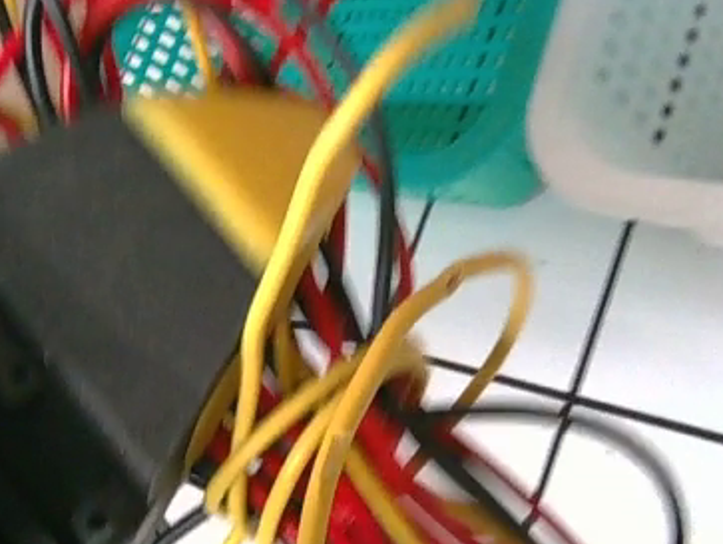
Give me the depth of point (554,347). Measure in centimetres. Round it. Roughly 35 centimetres
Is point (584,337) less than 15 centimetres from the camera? No
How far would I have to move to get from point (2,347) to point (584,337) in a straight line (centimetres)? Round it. Roughly 27 centimetres
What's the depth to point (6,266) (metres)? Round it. Roughly 0.11 metres
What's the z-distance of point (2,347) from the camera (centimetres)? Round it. Roughly 11 centimetres
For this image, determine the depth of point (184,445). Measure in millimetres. Roughly 110 millimetres
